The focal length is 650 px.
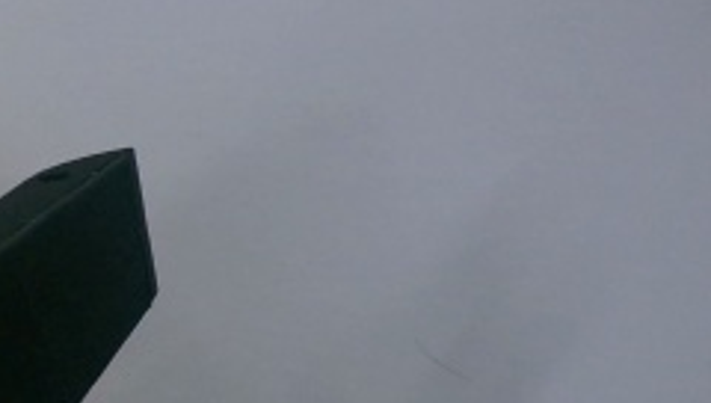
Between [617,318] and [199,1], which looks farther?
[199,1]

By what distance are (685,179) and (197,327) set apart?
168mm

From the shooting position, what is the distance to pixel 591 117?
23.0 cm

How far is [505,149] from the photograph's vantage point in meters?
0.23

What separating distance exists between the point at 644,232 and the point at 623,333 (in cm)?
3.8

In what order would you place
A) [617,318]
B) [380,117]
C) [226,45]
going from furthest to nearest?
[226,45] → [380,117] → [617,318]

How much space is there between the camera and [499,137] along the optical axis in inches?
8.99

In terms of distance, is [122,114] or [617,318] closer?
[617,318]

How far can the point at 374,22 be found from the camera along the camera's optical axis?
265 millimetres

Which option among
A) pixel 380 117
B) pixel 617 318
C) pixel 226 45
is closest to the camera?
pixel 617 318

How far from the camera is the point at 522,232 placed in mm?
207

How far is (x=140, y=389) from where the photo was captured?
188mm

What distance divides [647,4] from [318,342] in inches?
7.73

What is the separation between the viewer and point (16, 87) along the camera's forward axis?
256 mm

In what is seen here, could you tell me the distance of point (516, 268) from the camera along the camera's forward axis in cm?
20.0

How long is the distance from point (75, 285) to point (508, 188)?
0.17 m

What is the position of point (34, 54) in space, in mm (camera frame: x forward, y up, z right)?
(266, 58, -125)

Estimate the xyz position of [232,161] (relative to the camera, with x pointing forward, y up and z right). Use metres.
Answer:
(0.230, 0.014, -0.042)

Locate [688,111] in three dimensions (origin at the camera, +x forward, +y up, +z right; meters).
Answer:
(0.228, 0.034, 0.125)

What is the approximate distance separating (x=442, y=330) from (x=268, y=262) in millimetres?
59

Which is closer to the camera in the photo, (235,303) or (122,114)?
(235,303)

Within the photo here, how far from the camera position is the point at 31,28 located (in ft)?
0.90

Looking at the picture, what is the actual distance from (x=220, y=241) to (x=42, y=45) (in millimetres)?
123
